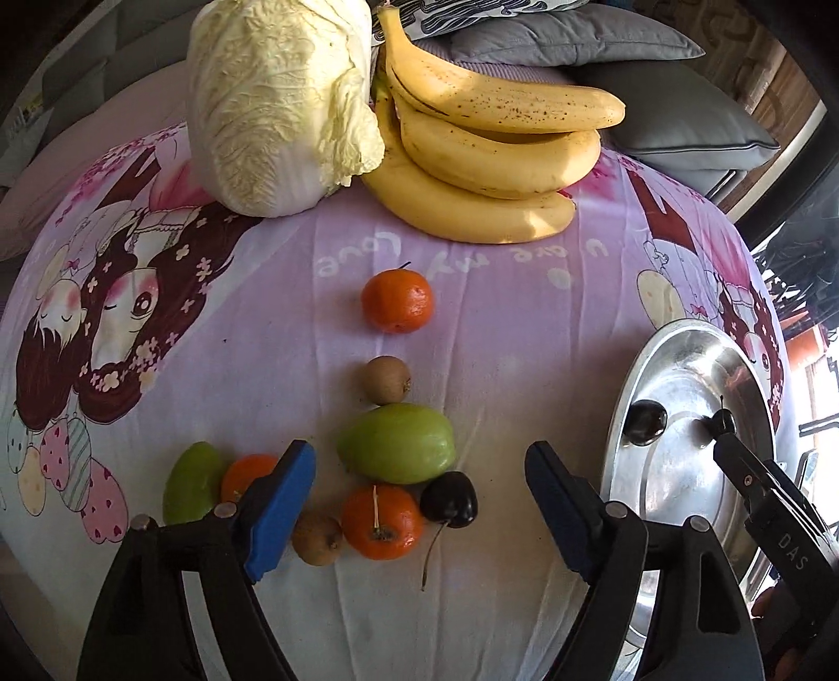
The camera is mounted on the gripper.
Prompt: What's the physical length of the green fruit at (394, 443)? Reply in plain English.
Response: Physically, the green fruit at (394, 443) is about 5.3 cm in length.

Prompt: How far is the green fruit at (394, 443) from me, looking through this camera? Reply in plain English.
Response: The depth of the green fruit at (394, 443) is 13.4 cm.

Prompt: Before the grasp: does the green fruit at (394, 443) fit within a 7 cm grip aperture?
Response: Yes

